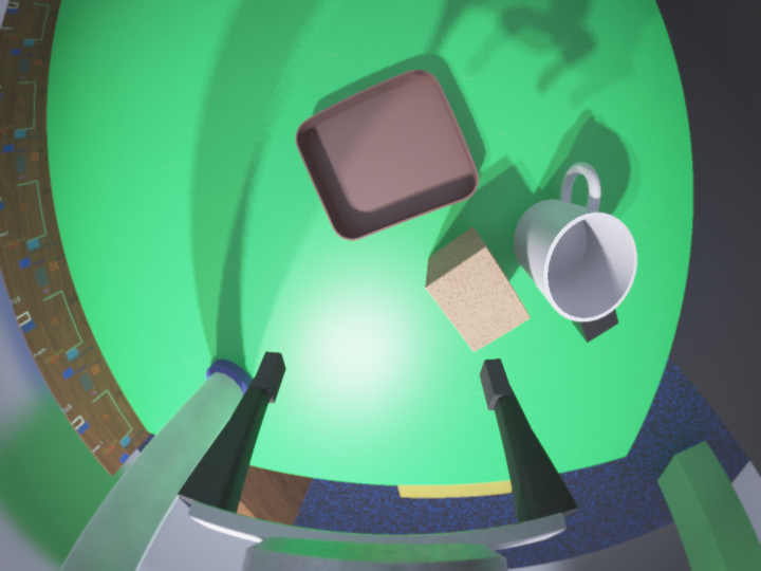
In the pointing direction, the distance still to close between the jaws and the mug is 156 mm.
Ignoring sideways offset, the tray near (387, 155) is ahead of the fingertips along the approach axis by 203 mm.
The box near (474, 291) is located 118 mm from the end effector's fingertips.
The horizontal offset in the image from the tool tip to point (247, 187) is 157 mm left.
